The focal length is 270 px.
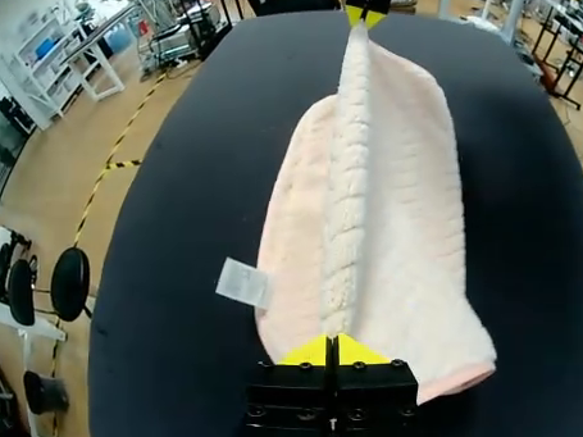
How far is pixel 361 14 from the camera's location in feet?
0.70

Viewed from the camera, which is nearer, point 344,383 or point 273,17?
point 344,383

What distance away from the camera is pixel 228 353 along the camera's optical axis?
22.3cm

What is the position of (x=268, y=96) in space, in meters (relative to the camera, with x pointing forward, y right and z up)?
(0.368, -0.038, 0.177)

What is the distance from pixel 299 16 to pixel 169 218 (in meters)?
0.54

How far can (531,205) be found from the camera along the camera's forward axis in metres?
0.22

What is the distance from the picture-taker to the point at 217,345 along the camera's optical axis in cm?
22.8

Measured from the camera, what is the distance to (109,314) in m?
0.26

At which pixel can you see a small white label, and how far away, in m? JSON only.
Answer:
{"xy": [244, 282], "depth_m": 0.241}

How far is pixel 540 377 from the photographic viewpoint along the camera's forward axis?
14.5 cm

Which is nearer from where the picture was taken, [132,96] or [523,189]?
[523,189]

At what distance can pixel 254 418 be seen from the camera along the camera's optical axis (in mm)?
64

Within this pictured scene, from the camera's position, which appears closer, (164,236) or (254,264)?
(254,264)

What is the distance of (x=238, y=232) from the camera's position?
27.6 centimetres

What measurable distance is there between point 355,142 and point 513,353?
239 millimetres

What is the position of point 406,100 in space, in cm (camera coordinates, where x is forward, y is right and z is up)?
(20.2, 9.5, 10.3)

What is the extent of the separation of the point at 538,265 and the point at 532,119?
249 mm

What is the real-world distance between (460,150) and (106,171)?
1935 mm
